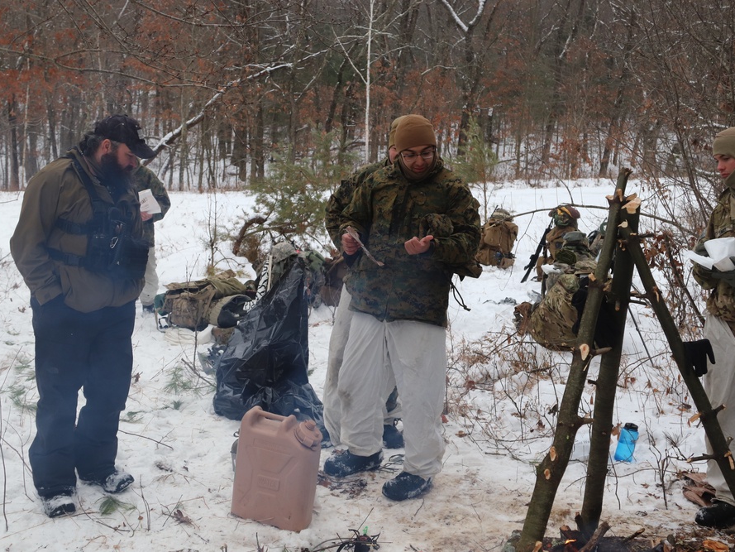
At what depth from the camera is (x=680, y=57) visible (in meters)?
6.01

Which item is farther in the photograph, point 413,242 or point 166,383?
point 166,383

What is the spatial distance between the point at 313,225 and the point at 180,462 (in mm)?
4639

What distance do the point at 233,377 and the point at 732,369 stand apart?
3.04m

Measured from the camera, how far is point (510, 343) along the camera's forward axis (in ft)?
18.6

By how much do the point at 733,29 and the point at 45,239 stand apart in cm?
511

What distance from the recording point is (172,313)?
6.30 metres

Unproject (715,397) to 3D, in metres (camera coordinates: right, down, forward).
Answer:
(1.71, 0.60, 3.18)

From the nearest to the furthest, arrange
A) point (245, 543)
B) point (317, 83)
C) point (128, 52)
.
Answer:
point (245, 543), point (128, 52), point (317, 83)

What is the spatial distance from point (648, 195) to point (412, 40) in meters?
14.5

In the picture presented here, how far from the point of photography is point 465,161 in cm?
1032

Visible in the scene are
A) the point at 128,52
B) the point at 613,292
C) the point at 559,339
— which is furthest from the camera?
the point at 559,339

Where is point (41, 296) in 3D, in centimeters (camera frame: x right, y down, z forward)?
(-151, 10, 300)

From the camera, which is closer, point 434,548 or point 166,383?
point 434,548

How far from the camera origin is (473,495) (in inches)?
140

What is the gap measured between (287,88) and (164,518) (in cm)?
1790

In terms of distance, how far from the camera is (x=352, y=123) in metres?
24.0

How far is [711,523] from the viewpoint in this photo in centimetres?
311

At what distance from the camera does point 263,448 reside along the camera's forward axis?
305cm

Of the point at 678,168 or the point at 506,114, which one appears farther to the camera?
the point at 506,114

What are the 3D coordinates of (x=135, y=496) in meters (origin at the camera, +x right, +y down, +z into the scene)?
(-1.20, 1.14, 3.36)

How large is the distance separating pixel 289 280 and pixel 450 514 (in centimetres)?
195

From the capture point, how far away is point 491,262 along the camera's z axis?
8.71 metres
